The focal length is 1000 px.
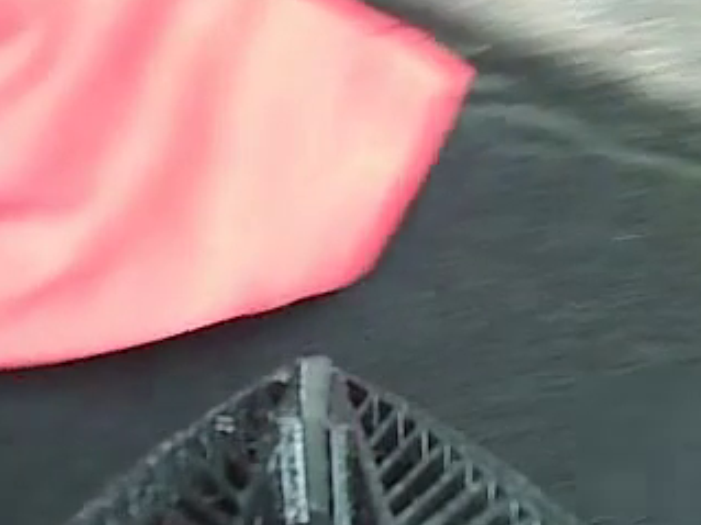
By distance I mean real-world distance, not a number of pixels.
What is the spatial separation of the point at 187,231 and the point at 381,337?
50mm

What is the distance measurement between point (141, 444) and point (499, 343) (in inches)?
3.47

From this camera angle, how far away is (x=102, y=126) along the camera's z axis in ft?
0.703

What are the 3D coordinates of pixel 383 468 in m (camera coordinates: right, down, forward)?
(0.004, 0.023, 0.111)

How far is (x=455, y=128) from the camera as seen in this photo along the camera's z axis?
212mm

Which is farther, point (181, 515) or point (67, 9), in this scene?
point (67, 9)

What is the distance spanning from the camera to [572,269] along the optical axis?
0.734 ft

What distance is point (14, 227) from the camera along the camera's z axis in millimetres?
223

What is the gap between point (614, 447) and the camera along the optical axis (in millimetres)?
238

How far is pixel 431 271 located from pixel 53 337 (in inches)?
3.42

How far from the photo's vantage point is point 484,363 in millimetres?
231

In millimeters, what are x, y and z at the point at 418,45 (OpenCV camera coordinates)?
(14, -45, 206)

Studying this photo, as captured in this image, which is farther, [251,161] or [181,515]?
[251,161]

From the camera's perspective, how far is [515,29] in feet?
0.669

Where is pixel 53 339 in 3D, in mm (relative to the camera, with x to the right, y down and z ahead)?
(-67, 17, 231)

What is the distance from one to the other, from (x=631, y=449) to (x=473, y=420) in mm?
39

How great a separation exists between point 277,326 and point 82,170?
0.054 meters

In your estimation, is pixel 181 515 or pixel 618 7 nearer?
pixel 181 515

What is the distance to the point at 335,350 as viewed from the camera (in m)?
0.231

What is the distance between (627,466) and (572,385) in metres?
0.026

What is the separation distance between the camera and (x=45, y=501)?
247mm
